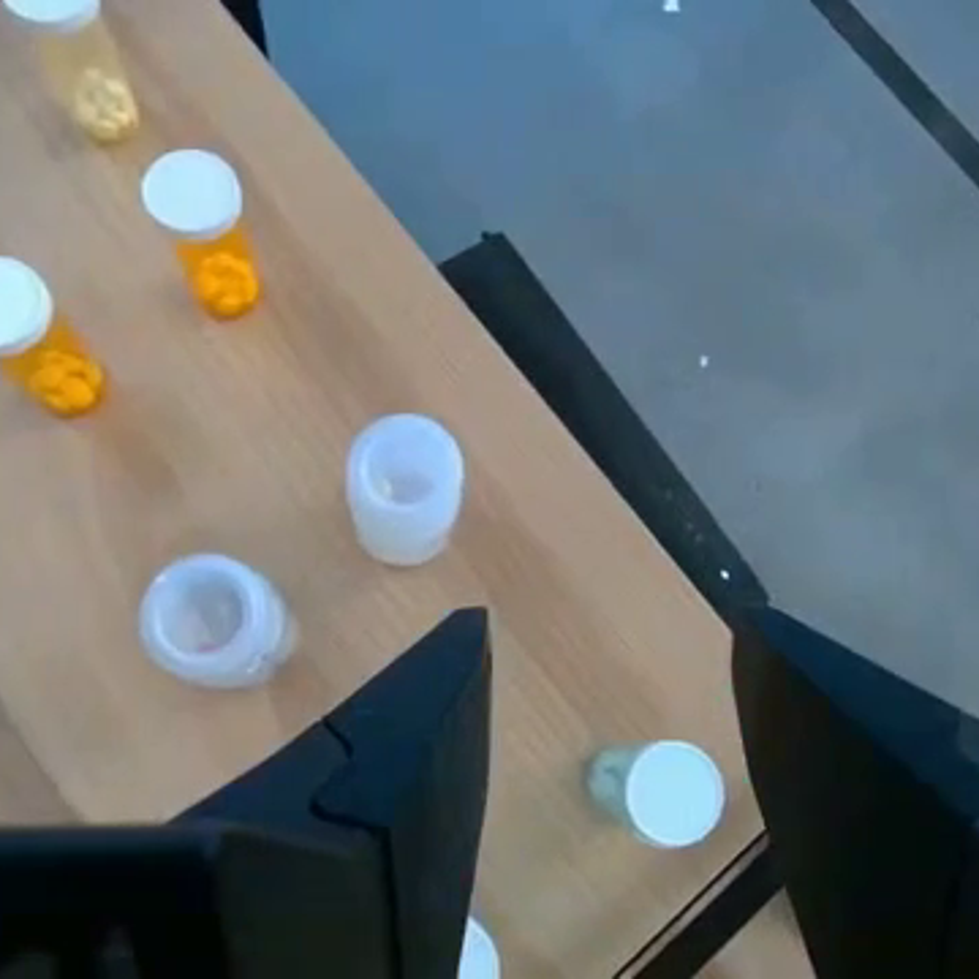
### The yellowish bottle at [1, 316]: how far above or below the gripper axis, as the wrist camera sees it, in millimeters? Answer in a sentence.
For the arm to point straight at the yellowish bottle at [1, 316], its up/down shift in the gripper's own frame is 18 mm up.

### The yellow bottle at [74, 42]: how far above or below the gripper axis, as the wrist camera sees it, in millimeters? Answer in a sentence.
For the arm to point straight at the yellow bottle at [74, 42], its up/down shift in the gripper's own frame is 91 mm up.

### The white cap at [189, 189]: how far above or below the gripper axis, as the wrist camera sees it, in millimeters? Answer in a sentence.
For the arm to point straight at the white cap at [189, 189], its up/down shift in the gripper's own frame is 48 mm up.

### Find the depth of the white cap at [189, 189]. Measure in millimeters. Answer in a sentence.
The white cap at [189, 189] appears at a camera distance of 249 mm.

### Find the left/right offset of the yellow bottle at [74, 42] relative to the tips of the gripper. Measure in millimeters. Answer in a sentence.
Lining my fingers up with the yellow bottle at [74, 42] takes a sideways move of 155 mm left.

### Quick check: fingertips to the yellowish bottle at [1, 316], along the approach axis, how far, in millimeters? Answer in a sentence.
The along-axis distance from the fingertips to the yellowish bottle at [1, 316] works out to 136 mm.

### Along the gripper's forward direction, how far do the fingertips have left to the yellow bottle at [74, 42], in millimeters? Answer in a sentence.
Along where the gripper points, the separation between its tips and the yellow bottle at [74, 42] is 204 mm.

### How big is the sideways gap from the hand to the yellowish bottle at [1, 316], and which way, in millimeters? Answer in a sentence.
The lateral shift required before the jaws line up with the yellowish bottle at [1, 316] is 154 mm left.

